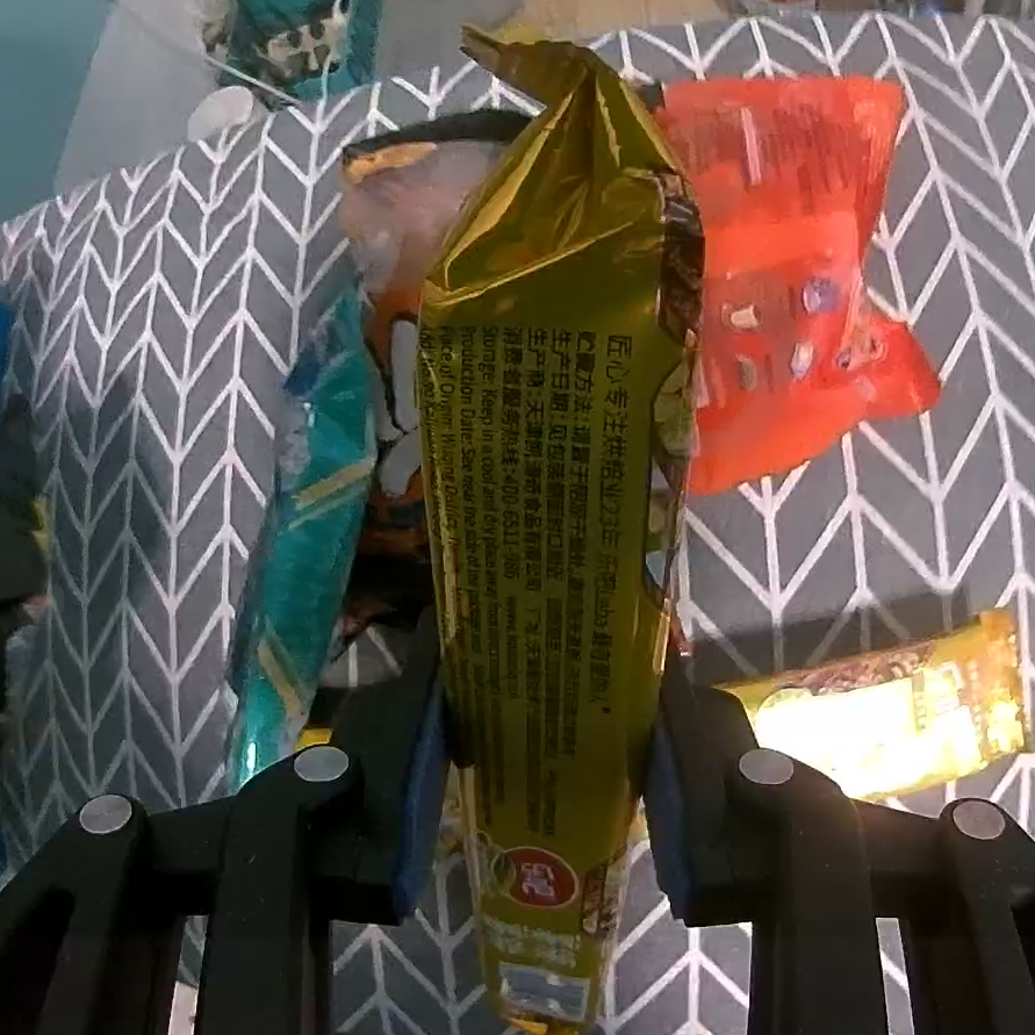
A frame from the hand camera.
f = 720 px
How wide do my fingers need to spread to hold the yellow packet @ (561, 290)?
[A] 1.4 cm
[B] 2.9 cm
[B]
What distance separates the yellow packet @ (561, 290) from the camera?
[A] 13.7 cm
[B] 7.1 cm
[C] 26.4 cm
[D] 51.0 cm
[B]
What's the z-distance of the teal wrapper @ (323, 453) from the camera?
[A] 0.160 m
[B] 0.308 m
[A]
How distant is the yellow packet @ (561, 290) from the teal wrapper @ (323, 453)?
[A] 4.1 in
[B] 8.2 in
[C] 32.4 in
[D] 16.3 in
[A]
